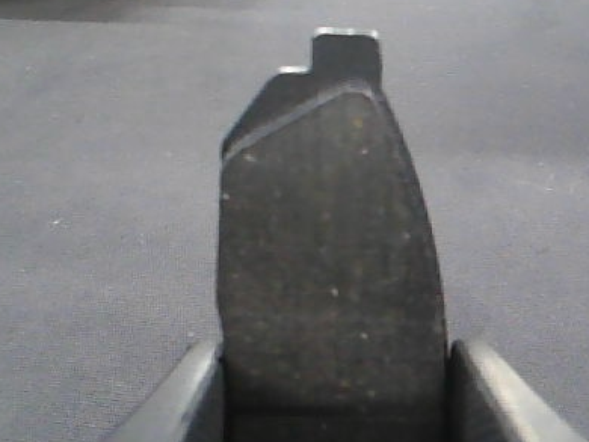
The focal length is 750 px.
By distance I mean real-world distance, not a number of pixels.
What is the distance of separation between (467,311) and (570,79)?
385 millimetres

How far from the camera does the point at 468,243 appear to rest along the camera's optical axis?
0.548 meters

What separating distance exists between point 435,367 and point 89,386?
38.0 centimetres

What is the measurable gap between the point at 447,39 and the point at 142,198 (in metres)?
0.434

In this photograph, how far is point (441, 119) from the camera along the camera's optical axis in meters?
0.708

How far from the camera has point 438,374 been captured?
0.389 ft

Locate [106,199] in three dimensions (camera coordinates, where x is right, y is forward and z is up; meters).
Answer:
(-0.155, 0.629, 0.018)

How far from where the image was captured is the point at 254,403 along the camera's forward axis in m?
0.120

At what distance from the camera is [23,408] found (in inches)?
17.80

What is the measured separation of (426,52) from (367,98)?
2.491ft

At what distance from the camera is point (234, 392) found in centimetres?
11.9

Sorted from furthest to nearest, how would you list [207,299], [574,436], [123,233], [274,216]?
[123,233] → [207,299] → [274,216] → [574,436]

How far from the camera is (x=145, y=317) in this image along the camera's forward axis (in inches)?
19.97

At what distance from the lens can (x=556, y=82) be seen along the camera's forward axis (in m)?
0.760

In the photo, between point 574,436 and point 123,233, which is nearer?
point 574,436

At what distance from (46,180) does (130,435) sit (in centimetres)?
60.8

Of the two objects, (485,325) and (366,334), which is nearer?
(366,334)

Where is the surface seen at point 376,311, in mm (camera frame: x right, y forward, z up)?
(13, 117, -14)

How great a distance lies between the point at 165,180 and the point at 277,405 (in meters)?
0.544

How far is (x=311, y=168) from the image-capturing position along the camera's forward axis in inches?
4.52

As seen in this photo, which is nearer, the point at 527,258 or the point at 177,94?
the point at 527,258

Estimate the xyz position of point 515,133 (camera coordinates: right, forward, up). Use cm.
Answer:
(20.4, 67.9, 8.1)

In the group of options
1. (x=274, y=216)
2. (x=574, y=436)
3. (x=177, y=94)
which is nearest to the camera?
(x=574, y=436)
